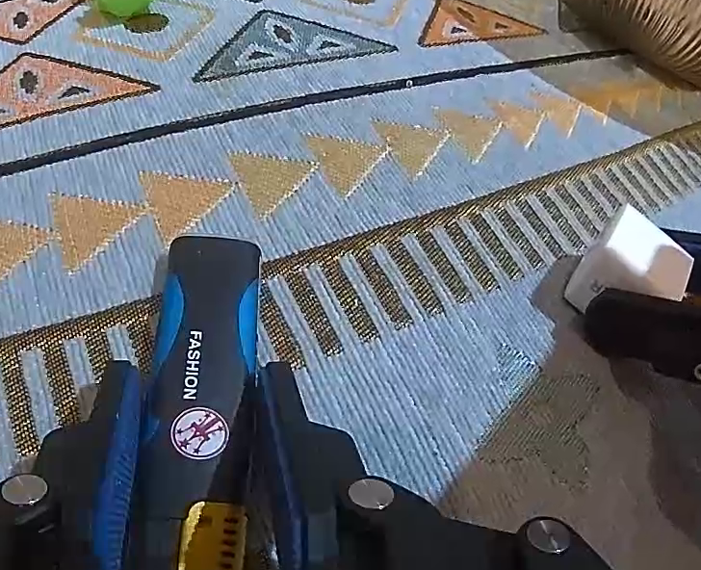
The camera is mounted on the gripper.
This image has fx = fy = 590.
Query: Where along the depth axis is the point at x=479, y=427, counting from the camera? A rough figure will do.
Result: 6 inches
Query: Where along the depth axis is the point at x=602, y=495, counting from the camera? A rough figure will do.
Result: 5 inches
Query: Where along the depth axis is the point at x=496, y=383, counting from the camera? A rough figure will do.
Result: 6 inches
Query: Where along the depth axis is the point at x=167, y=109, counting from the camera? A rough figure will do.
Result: 7 inches
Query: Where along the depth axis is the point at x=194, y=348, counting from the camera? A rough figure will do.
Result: 5 inches
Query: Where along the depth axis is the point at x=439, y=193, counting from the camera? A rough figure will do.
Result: 7 inches
